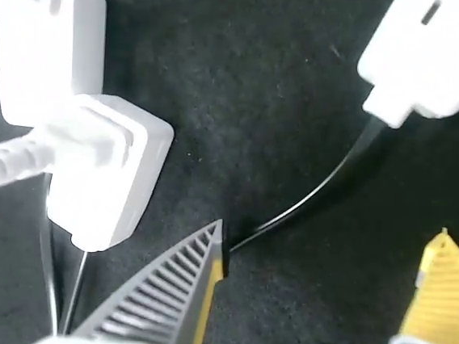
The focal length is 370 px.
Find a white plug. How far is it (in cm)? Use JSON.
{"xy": [103, 149], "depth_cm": 10.6}
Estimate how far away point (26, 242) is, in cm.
15.7
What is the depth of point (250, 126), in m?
0.122
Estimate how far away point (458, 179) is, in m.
0.108
